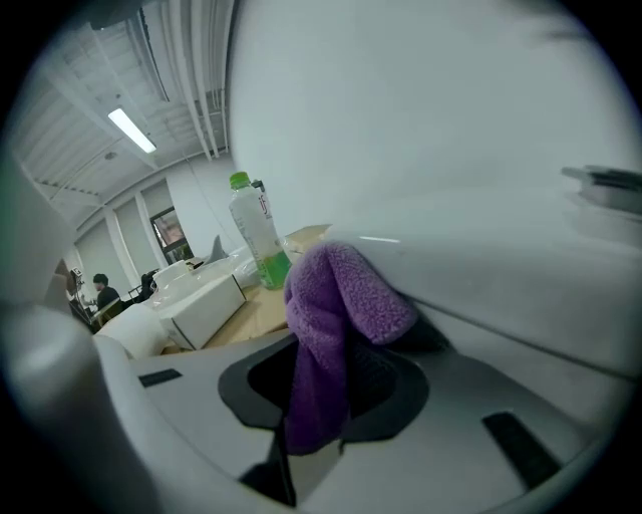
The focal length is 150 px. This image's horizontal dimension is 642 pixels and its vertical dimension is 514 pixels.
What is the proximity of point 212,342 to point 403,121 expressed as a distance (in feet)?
1.473

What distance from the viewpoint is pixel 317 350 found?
8.2 cm

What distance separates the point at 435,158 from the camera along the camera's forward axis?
19.5cm

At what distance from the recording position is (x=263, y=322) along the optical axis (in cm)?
16.1

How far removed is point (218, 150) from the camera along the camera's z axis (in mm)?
2357

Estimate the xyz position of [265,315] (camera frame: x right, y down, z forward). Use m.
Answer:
(-0.072, 0.075, 0.175)

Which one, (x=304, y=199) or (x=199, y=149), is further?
(x=199, y=149)

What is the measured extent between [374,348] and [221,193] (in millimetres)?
3804

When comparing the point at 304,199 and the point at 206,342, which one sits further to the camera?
the point at 304,199

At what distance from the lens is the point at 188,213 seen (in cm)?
257.1

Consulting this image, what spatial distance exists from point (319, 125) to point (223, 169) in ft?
11.340

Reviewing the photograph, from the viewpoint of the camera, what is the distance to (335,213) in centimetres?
52.3

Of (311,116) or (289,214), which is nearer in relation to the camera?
(311,116)

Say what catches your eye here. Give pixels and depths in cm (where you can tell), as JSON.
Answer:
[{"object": "purple cloth", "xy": [336, 300], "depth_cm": 9.3}, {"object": "toilet", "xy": [452, 151]}]

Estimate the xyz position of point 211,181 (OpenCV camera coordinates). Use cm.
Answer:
(-240.0, -158.2, 262.7)

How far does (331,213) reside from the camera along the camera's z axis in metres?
0.546

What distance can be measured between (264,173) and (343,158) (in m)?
0.952

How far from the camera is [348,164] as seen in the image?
1.209ft
